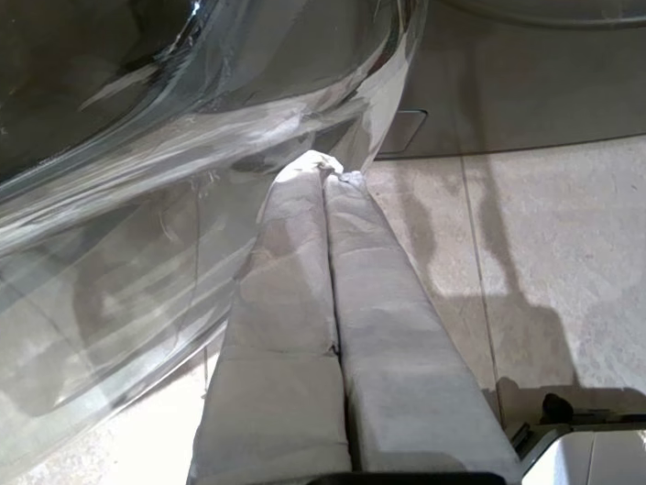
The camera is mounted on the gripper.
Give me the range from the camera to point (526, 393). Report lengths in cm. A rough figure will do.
74 cm
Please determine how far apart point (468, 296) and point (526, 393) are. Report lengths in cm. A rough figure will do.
13 cm
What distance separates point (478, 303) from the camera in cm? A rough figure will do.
76 cm
